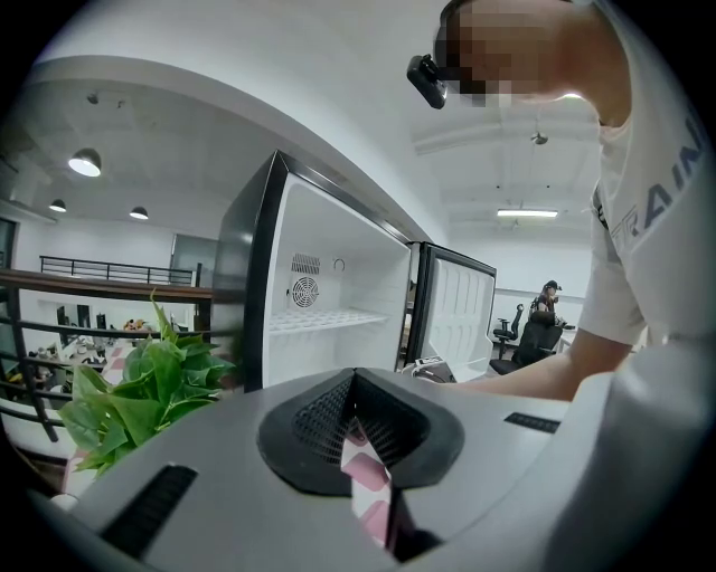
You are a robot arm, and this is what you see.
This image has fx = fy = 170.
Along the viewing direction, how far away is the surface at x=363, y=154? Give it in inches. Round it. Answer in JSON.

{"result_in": 54}

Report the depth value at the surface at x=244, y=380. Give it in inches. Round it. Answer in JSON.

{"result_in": 6}

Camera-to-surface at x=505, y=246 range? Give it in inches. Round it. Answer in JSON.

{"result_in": 129}

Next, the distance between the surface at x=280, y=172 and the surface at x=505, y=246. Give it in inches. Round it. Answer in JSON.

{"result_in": 196}

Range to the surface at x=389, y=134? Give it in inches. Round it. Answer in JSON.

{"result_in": 66}

